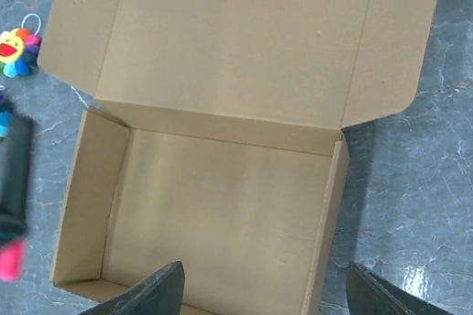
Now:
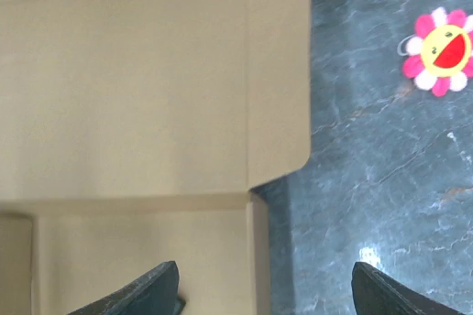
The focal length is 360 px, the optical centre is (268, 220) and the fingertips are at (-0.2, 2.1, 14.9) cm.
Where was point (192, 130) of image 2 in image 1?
[299, 64]
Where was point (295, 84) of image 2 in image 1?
[414, 31]
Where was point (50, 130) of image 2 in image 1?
[171, 45]
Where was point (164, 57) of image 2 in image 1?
out of view
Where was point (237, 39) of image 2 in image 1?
out of view
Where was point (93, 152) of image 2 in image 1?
[204, 70]
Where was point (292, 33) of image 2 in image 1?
out of view
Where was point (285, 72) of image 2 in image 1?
[406, 20]
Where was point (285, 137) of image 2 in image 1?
[391, 82]
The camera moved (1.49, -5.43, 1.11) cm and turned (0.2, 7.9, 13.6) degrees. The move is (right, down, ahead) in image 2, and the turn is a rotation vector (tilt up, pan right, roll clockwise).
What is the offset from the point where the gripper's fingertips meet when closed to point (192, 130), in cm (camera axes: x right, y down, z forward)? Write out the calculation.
Same point in image 1: (299, 64)
Lens distortion: small
Corrected for the turn = (299, 64) rotated by (-0.2, -7.9, -13.6) degrees = (212, 68)
Disparity in y = 68 − 130 = -62 px
Pixels from centre = 68 − 220 = -152 px
Depth = (focal length × move down − pixels from centre × move ahead) / disparity = (360 × (-5.43) − (-152) × 1.11) / (-62) = (-1954.8 − (-168.72)) / (-62) = -1786.08 / (-62) = 28.8 cm
Right of the camera = (x − centre x) × depth / focal length = (192 − 268) × 28.8 / 360 = -6.1 cm
Down from the camera = (y − centre y) × depth / focal length = (130 − 220) × 28.8 / 360 = -7.2 cm
Offset = (right, down, depth) − fingertips = (-6.1, -7.2, 28.8) − (-0.2, 2.1, 14.9) = (-5.9, -9.3, 13.9) cm
Would closing now pinch that exact spot? no
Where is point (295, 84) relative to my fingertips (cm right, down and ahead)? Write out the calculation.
Same point in image 1: (414, 31)
Lens distortion: small
Corrected for the turn = (414, 31) rotated by (-0.2, -7.9, -13.6) degrees = (314, 17)
Disparity in y = 17 − 84 = -67 px
Pixels from centre = 17 − 220 = -203 px
Depth = (focal length × move down − pixels from centre × move ahead) / disparity = (360 × (-5.43) − (-203) × 1.11) / (-67) = (-1954.8 − (-225.33)) / (-67) = -1729.47 / (-67) = 25.8 cm
Right of the camera = (x − centre x) × depth / focal length = (295 − 268) × 25.8 / 360 = 1.9 cm
Down from the camera = (y − centre y) × depth / focal length = (84 − 220) × 25.8 / 360 = -9.7 cm
Offset = (right, down, depth) − fingertips = (1.9, -9.7, 25.8) − (-0.2, 2.1, 14.9) = (2.1, -11.8, 10.9) cm
Would closing now pinch that exact spot? no
